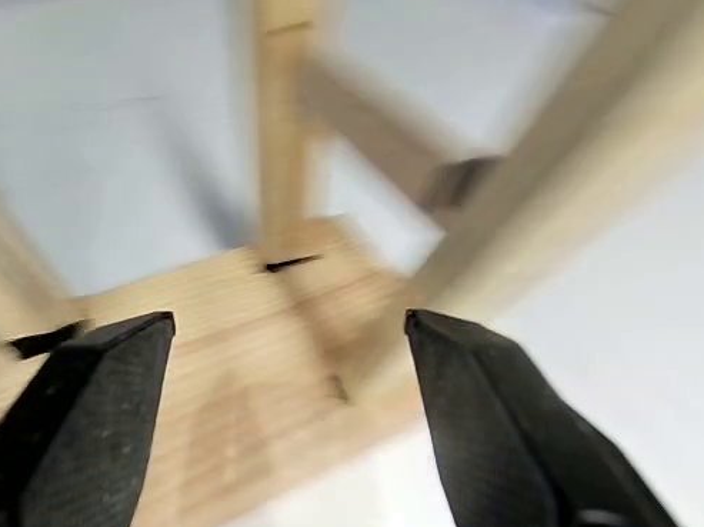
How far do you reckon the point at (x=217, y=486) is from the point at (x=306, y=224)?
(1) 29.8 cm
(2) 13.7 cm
(2) 13.7 cm
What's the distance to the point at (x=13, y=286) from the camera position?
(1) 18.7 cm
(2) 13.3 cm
(1) 18.7 cm
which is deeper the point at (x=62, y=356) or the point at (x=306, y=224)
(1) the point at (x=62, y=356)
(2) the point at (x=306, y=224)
(2) the point at (x=306, y=224)
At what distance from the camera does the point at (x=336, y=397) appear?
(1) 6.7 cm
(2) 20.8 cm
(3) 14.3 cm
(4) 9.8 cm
(2) 20.8 cm
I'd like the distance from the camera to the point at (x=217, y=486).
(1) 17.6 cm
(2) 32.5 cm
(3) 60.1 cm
(1) 17.6 cm
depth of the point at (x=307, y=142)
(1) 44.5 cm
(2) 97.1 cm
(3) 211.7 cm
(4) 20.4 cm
(4) 20.4 cm
